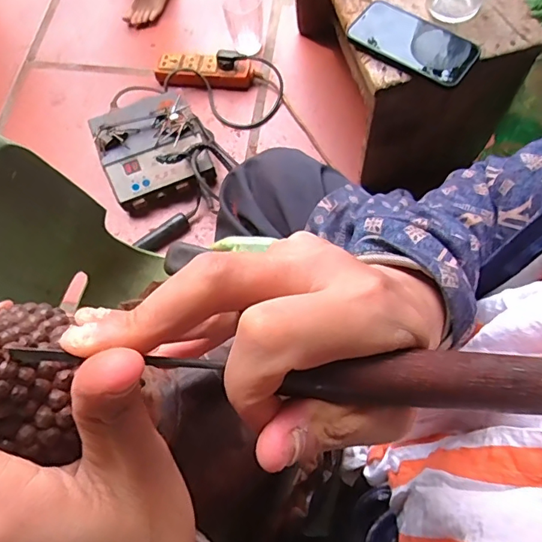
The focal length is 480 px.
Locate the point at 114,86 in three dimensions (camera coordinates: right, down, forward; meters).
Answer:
(-0.310, -0.372, 0.946)

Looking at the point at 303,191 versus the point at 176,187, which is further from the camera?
the point at 176,187

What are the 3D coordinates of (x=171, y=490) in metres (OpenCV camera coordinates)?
(-0.033, 0.072, 0.169)

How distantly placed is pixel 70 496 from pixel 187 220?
71.2 cm

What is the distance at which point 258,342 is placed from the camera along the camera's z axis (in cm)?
13.4

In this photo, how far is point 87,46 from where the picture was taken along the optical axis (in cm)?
97.5

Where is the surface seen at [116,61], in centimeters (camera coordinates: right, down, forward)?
(-31.3, -43.0, 96.1)

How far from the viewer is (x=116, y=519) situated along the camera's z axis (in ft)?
0.499

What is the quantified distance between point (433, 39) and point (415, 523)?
57.1 cm

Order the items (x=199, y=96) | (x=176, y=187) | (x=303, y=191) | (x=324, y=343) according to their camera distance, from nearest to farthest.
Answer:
(x=324, y=343) → (x=303, y=191) → (x=176, y=187) → (x=199, y=96)

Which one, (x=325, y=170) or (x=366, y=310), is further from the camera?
(x=325, y=170)

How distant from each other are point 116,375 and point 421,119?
62.0 cm

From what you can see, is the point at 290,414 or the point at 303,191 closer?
the point at 290,414

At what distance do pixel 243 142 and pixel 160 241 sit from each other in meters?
0.241

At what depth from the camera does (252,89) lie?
925 mm

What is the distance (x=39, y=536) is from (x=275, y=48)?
97.0 centimetres

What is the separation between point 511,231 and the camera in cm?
29.6

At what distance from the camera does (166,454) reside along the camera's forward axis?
170 mm

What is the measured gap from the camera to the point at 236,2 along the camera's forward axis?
91.6 centimetres

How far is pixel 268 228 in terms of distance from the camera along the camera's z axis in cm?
60.2

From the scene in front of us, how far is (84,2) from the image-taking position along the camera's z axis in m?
0.999

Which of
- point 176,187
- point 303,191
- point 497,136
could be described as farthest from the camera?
point 176,187

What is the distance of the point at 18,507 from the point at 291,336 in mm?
85
